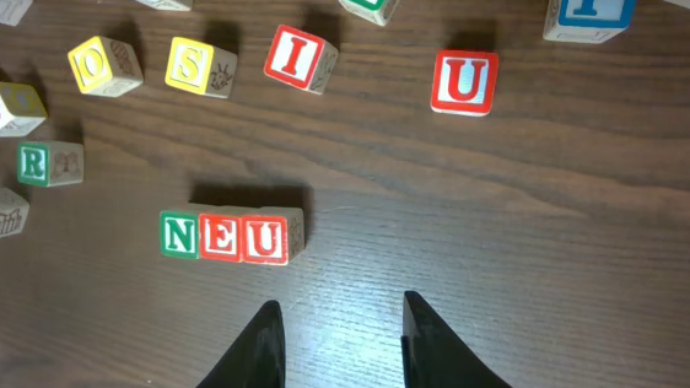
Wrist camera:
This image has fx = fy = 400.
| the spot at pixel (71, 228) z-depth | 12.5 inches |
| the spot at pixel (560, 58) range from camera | 8.5 inches |
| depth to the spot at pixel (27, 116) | 11.4 inches |
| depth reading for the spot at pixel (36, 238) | 12.9 inches |
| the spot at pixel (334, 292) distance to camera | 10.6 inches |
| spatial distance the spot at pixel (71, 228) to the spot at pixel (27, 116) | 3.7 inches |
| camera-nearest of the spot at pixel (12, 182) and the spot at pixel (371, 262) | the spot at pixel (371, 262) |
